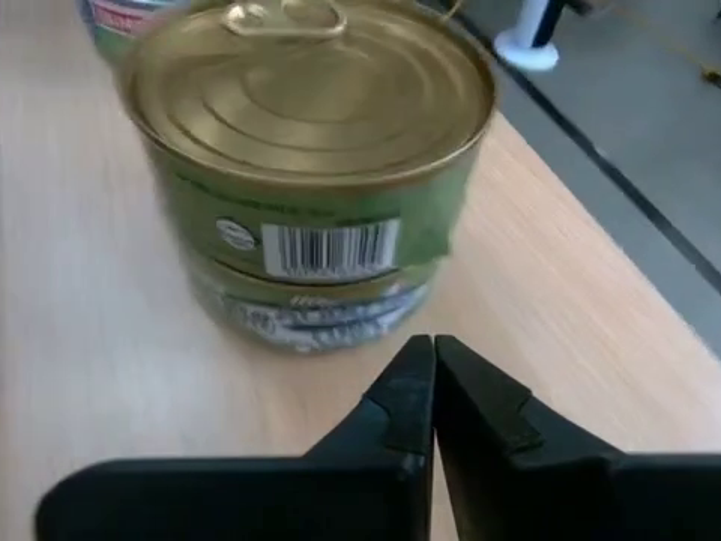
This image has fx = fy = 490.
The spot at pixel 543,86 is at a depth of 211 cm.
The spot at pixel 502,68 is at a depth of 216 cm.
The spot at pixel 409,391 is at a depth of 8 cm.
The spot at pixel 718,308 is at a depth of 146 cm.
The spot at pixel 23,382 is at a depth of 13 cm.
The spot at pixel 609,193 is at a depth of 173 cm.
